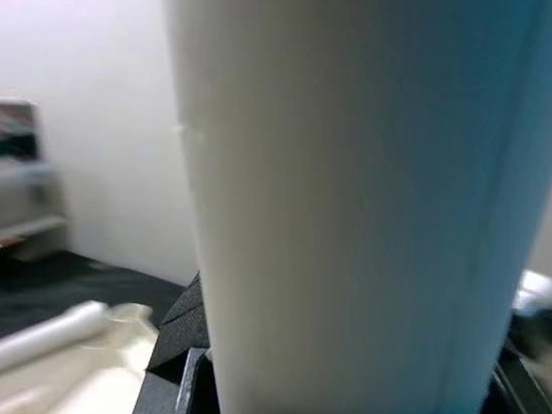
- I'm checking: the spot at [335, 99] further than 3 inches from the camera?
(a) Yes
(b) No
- b
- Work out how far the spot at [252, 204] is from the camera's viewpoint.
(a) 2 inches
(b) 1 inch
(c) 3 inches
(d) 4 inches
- a
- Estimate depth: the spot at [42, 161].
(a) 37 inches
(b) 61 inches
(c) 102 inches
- a
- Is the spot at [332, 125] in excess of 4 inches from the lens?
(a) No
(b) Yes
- a
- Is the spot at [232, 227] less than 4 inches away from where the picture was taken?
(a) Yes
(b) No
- a
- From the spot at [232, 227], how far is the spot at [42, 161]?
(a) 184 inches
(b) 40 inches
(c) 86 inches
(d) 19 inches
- b
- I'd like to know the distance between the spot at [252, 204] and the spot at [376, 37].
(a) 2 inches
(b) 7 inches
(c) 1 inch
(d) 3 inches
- c
